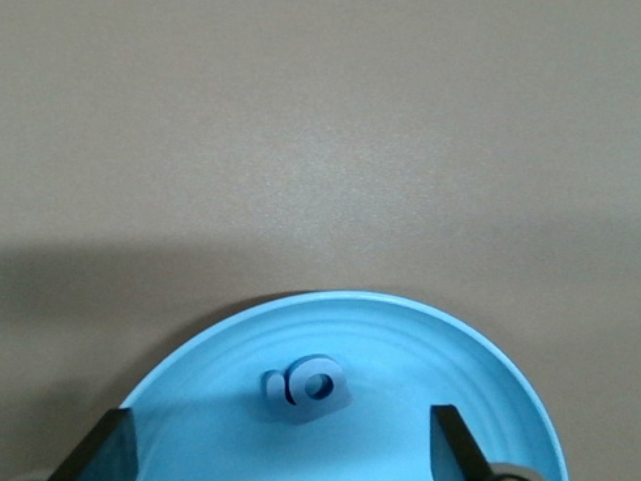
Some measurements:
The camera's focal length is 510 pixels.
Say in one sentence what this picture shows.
A small blue part with a round hole lies on a light blue plate, with dark gripper fingers reaching in from the bottom of the view.
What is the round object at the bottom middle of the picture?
A light blue plate
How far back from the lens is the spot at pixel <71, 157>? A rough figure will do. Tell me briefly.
Somewhere near 19cm.
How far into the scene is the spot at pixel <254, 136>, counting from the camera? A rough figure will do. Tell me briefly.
The spot at pixel <254, 136> sits about 21cm away.
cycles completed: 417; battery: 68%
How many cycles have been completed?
417 cycles
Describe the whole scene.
A plain greyish-beige surface fills most of the view, with soft shadows toward the left. At the bottom is part of a round light blue dish holding a small darker blue piece with a hole in it. Two dark gripper fingers come in over the dish from the lower edge.
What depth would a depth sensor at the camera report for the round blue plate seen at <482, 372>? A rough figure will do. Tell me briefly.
Roughly 21cm.
